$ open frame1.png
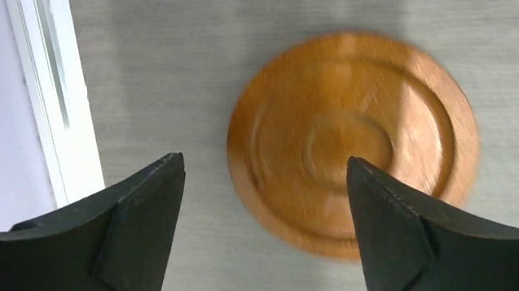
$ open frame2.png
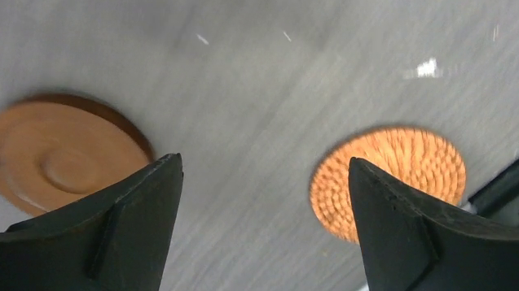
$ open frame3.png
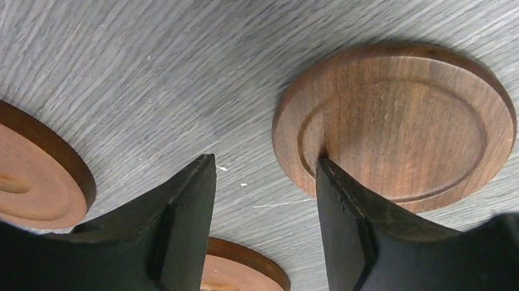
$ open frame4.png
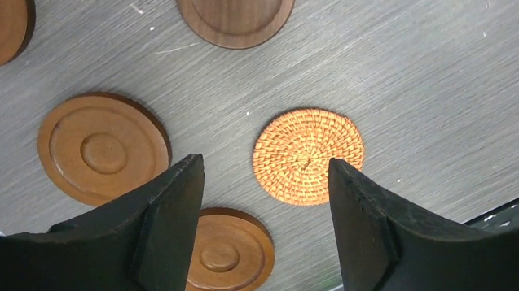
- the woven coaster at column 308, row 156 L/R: Right.
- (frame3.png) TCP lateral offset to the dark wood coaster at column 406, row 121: 2.0 inches right.
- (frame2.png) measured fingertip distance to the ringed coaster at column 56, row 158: 6.1 inches.
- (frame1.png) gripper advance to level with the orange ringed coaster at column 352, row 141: 0.5 inches.
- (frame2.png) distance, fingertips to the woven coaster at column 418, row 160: 5.1 inches.
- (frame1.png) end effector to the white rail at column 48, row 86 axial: 2.4 inches.
